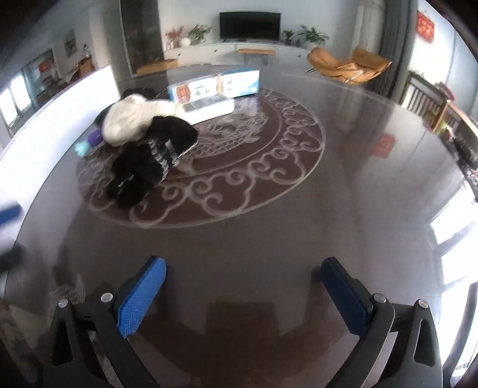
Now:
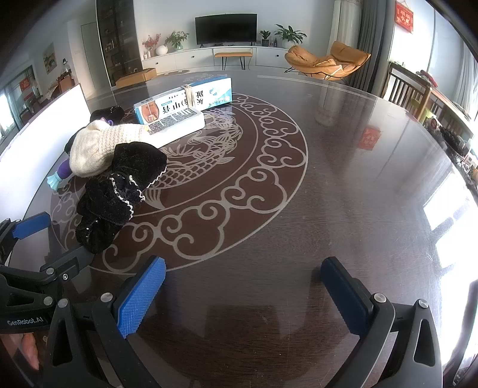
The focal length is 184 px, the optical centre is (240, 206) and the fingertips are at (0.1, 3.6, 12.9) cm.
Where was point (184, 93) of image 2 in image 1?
[215, 81]
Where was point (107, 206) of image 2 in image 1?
[144, 164]
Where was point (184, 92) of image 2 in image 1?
[215, 79]
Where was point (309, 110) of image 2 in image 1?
[328, 108]
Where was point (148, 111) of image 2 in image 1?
[181, 93]
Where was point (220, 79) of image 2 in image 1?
[250, 71]
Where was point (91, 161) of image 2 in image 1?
[126, 129]
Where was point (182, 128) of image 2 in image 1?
[213, 111]
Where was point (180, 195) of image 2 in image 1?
[210, 164]
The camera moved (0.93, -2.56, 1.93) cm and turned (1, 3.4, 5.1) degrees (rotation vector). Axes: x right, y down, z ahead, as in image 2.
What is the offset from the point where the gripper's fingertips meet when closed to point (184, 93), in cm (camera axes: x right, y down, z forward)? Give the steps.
In image 1: (215, 81)
Lens distortion: too large to triangulate
Depth ≈ 21.6 cm
Right of the camera ≈ -8.0 cm
Down from the camera ≈ -15.9 cm
From the fingertips = (right, down, depth) - fingertips = (-8.0, -15.9, 21.6) - (0.1, 3.6, 12.9) = (-8.1, -19.5, 8.7) cm
Between the fingers? no
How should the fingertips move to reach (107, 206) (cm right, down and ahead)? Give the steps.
In image 1: (144, 164)
Lens distortion: too large to triangulate
Depth ≈ 10.4 cm
Right of the camera ≈ -9.3 cm
Down from the camera ≈ 0.0 cm
From the fingertips = (right, down, depth) - fingertips = (-9.3, 0.0, 10.4) - (0.1, 3.6, 12.9) = (-9.4, -3.6, -2.5) cm
Between the fingers? no
